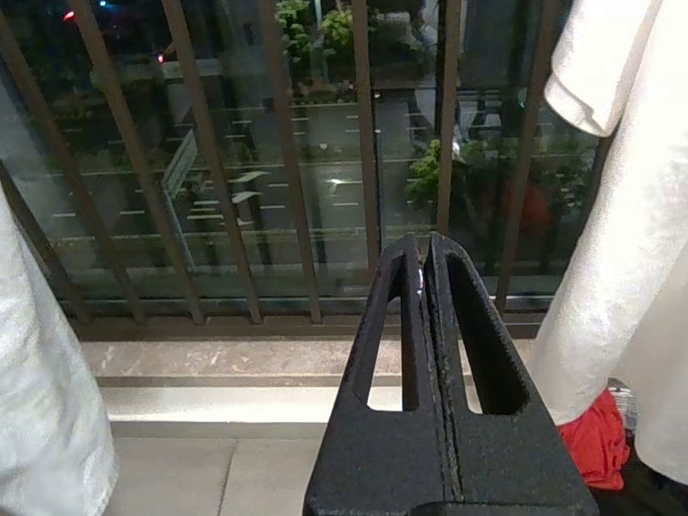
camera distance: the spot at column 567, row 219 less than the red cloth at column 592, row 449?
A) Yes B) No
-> B
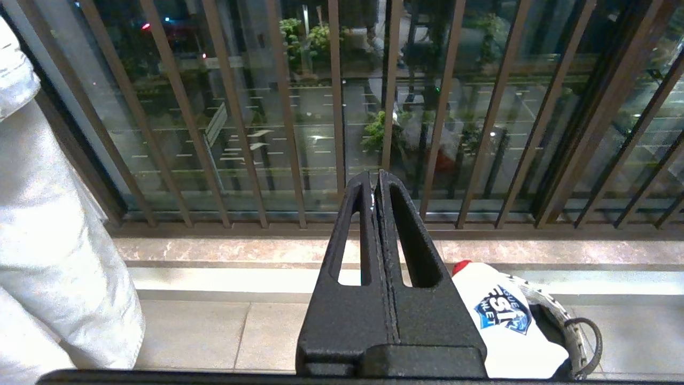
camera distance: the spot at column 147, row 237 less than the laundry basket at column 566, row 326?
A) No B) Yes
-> A
